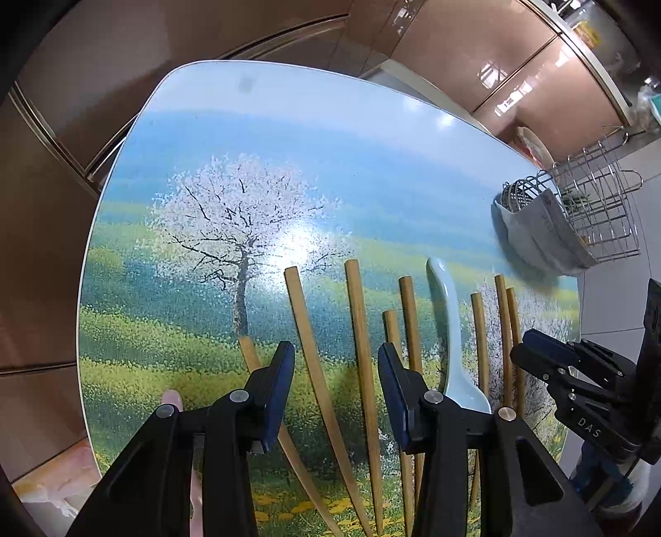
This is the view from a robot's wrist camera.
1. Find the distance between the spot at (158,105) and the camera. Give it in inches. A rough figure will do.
6 in
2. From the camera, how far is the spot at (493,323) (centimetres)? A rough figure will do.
20 cm
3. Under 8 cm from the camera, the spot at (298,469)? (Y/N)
N
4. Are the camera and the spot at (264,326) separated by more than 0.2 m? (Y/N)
N
